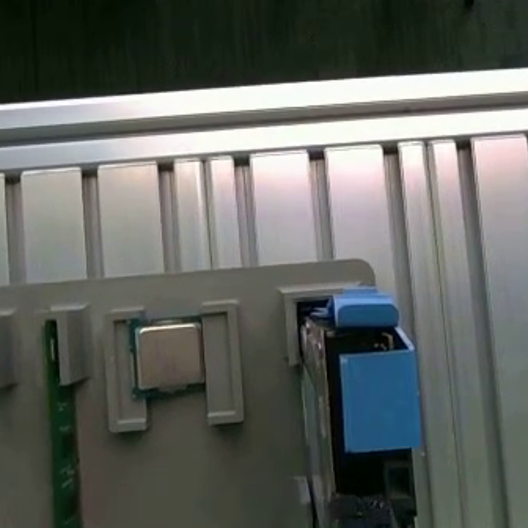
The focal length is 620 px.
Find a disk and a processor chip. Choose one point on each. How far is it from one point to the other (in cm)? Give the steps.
Disk: at (359, 395), depth ≈ 16.1 cm
Processor chip: at (168, 355), depth ≈ 29.7 cm
Gap in the image plane ≈ 8.3 cm
Depth gap = 29.7 - 16.1 = 13.6 cm
Straight-line distance = sqrt(gap in the image plane^2 + depth gap^2) = sqrt(8.3^2 + 13.6^2) = 15.9 cm
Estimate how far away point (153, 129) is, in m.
0.326
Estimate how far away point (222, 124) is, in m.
0.328
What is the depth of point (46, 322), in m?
0.281
